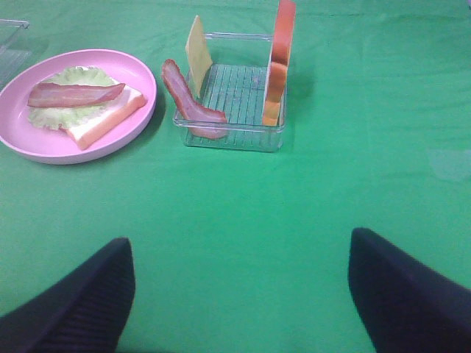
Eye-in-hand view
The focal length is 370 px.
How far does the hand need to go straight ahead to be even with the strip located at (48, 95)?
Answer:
Roughly 37.8 centimeters.
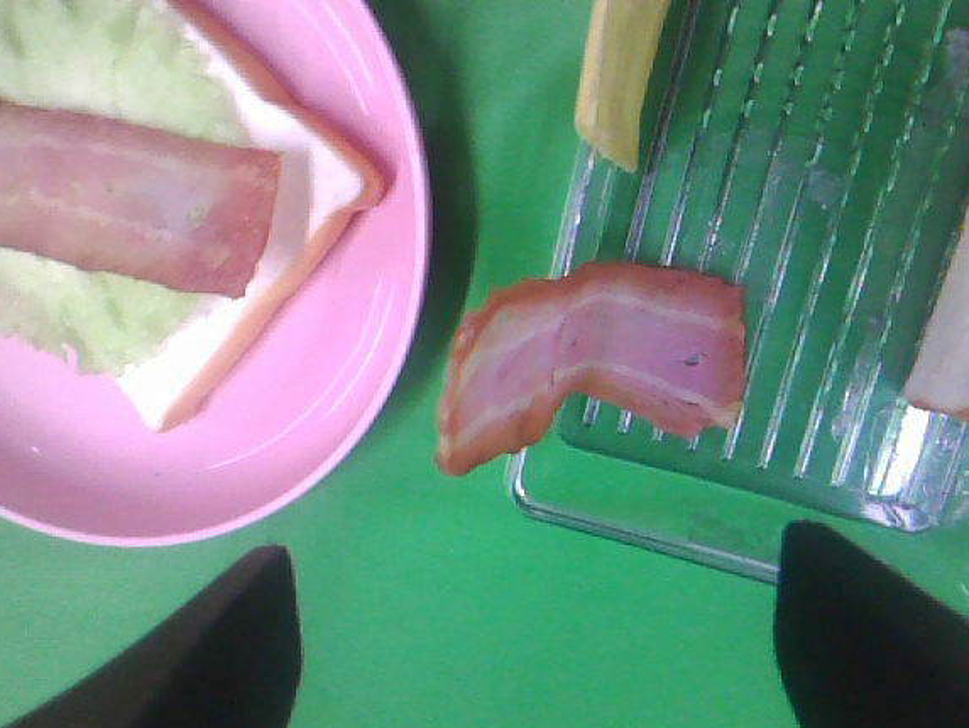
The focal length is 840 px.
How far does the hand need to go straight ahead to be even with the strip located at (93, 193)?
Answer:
Roughly 15.4 centimeters.
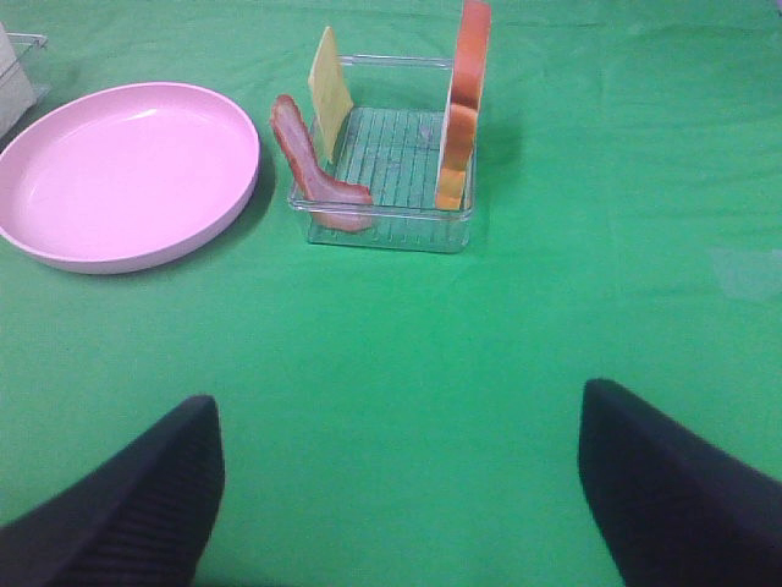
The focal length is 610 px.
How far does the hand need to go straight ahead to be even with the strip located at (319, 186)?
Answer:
Roughly 34.7 centimeters.
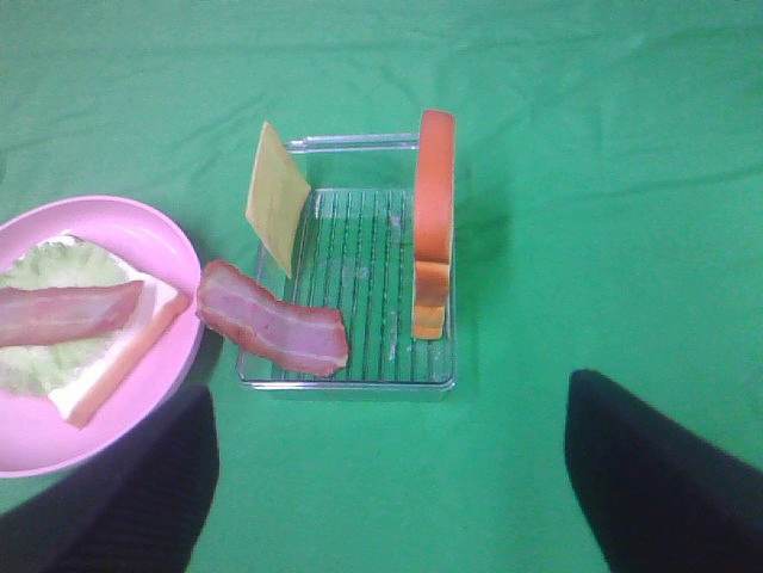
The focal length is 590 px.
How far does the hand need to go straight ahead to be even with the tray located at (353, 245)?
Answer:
Roughly 32.1 centimeters.
